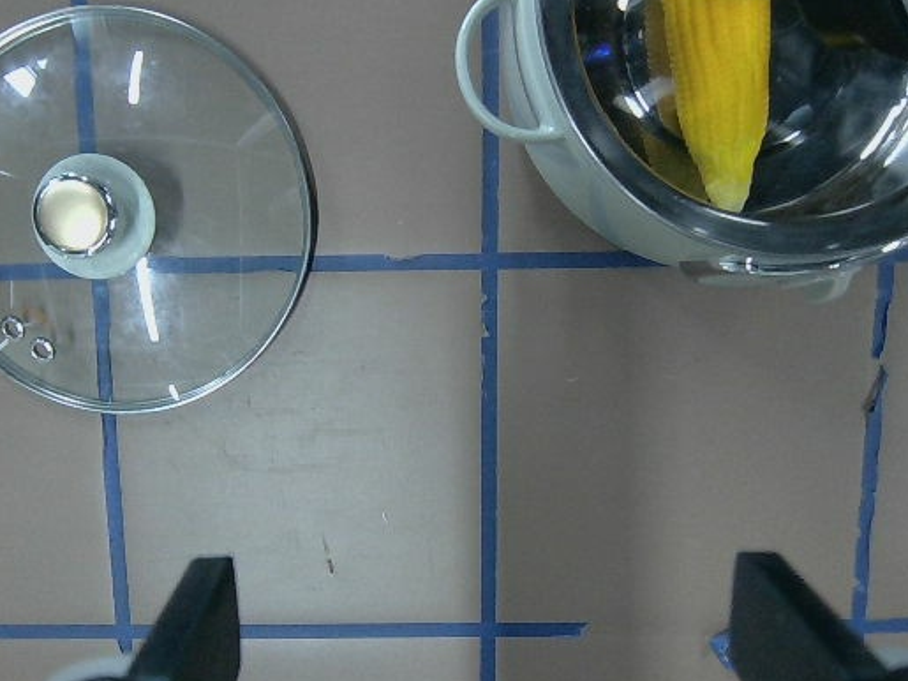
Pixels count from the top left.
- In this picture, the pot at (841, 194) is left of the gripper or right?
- I'm going with right.
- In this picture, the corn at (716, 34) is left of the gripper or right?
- I'm going with right.
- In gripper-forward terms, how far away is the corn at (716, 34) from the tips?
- Approx. 10.7 in.
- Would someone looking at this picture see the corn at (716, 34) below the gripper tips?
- No.
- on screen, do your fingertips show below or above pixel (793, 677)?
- In the photo, the fingertips are above pixel (793, 677).
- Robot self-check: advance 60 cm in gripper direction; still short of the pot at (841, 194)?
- no
